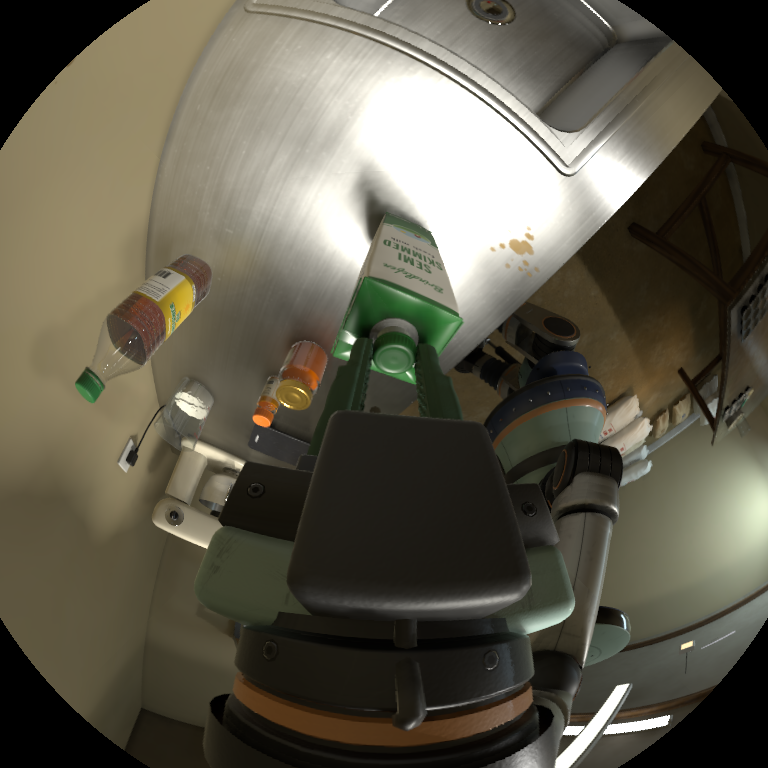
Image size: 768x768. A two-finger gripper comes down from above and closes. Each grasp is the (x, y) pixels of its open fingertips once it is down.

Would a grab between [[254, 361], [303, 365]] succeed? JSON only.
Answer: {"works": false, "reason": "slips"}

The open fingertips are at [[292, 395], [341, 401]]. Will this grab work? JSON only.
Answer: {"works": false, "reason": "slips"}

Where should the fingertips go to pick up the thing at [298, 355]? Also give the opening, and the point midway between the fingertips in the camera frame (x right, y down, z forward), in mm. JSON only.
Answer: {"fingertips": [[275, 381], [324, 385]], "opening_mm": 88, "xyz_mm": [-139, -1, 429]}

